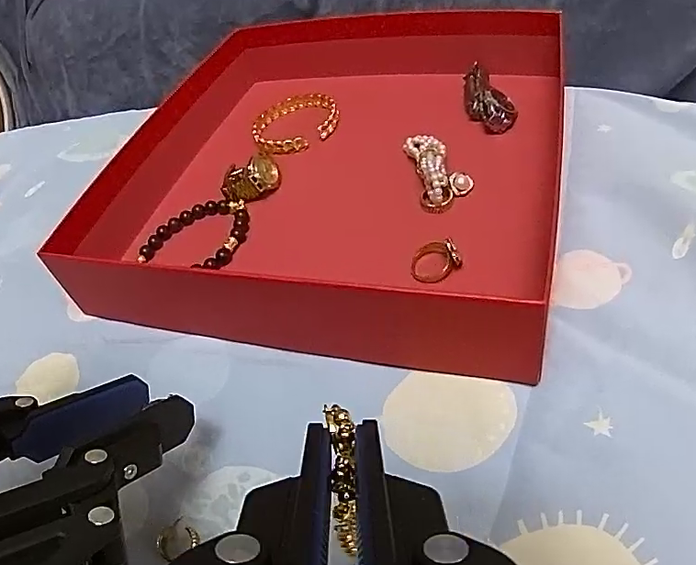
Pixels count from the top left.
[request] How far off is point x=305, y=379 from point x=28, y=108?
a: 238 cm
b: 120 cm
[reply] b
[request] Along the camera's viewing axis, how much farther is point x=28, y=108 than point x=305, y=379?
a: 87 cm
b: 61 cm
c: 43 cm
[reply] a
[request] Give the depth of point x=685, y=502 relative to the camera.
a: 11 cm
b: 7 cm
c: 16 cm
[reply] c
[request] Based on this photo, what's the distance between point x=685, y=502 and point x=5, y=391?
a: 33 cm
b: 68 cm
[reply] a
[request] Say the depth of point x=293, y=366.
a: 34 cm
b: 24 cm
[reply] b
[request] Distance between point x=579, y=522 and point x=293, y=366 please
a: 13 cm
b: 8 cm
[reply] a
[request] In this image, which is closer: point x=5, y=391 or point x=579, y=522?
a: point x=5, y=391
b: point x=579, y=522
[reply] b
